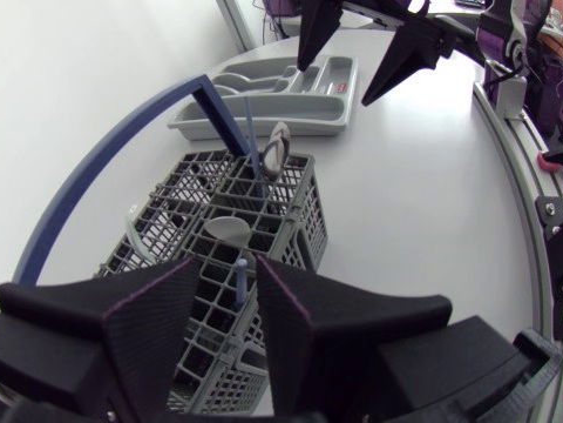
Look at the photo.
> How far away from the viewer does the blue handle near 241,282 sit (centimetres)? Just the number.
15.5
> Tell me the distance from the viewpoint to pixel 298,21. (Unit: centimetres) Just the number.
103.1
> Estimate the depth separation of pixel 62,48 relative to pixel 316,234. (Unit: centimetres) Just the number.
17.4
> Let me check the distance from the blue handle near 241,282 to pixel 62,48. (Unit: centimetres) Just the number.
76.2
